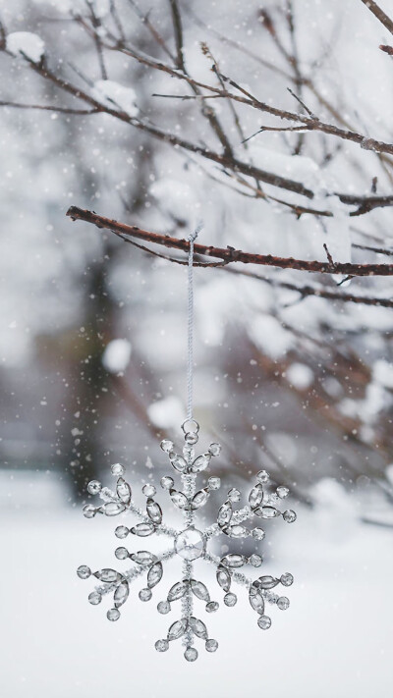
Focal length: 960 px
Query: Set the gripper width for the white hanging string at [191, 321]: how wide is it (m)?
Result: 0.002 meters
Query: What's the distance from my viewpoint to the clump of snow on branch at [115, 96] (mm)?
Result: 603 millimeters
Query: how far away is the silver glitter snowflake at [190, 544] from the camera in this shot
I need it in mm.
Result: 392 millimeters
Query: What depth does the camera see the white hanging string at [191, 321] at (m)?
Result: 0.433 meters
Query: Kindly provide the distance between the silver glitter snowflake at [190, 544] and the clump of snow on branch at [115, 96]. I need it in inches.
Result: 12.7 inches
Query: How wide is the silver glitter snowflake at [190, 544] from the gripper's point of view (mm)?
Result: 90 millimeters
